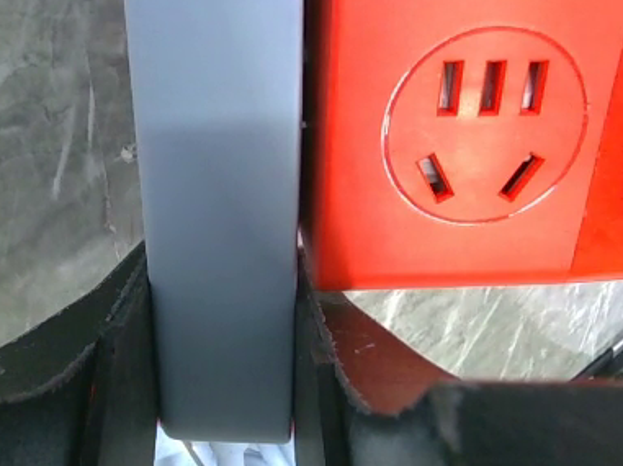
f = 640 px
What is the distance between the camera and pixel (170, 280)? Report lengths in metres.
~0.105 metres
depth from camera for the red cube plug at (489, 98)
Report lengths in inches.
~3.8 inches
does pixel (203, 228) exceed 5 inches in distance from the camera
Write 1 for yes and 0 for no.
0
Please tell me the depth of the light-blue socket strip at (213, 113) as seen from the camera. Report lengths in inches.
~3.7 inches
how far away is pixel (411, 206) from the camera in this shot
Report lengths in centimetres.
~10.1 centimetres
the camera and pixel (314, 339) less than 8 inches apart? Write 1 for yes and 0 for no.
1
